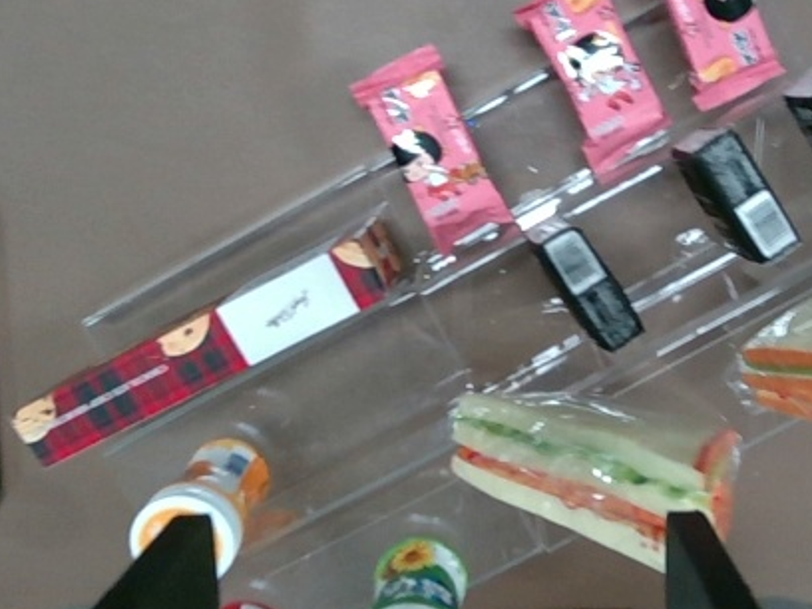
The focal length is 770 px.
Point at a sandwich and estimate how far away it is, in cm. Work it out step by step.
Pixel: (582, 464)
Opposite edges: (577, 533), (603, 404)
Apparent size = sqrt((603 - 577)^2 + (533 - 404)^2) = 132 px
Actual size ≈ 6.1 cm
Depth = focal length * actual size / apparent size = 770 * 6.1 / 132 = 35.6 cm
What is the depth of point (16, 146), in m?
0.539
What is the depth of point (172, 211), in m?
0.546
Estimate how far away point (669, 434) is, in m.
0.346
